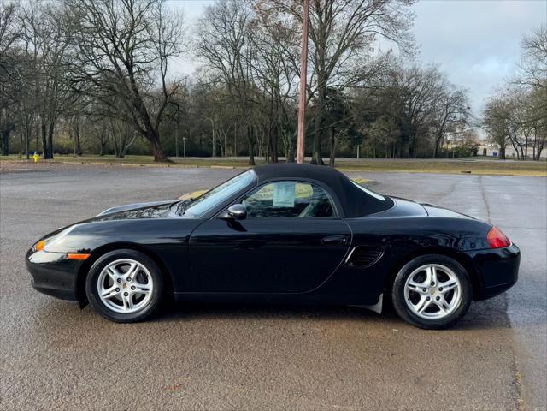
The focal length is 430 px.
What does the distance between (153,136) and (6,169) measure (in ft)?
59.4

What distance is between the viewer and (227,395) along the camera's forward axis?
2600 millimetres

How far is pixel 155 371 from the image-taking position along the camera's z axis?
2867 millimetres

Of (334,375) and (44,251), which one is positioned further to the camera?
(44,251)

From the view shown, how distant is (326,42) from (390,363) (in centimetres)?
3341

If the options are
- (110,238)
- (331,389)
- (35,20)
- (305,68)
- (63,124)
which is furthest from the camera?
(63,124)

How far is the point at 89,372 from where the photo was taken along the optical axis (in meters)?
2.84

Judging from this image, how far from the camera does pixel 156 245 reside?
3502 millimetres

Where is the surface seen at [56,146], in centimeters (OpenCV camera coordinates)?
(-3760, -1016, 7431)

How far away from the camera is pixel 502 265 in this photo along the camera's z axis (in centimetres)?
363

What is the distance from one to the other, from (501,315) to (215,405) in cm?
282

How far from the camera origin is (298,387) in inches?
106

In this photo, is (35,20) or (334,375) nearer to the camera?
(334,375)

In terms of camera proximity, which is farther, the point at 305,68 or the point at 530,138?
the point at 530,138

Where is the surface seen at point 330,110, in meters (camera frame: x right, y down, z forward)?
(5.18, -8.61, 39.03)

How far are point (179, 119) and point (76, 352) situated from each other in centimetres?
4520

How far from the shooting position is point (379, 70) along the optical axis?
1241 inches

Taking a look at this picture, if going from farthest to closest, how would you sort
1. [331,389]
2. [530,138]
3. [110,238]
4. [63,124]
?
1. [530,138]
2. [63,124]
3. [110,238]
4. [331,389]

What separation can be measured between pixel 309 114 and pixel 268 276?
33605mm

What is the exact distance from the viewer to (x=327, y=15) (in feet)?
114

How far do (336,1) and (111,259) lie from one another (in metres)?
36.0

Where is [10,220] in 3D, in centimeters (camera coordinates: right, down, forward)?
(-518, 29, 844)

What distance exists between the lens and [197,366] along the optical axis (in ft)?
9.64
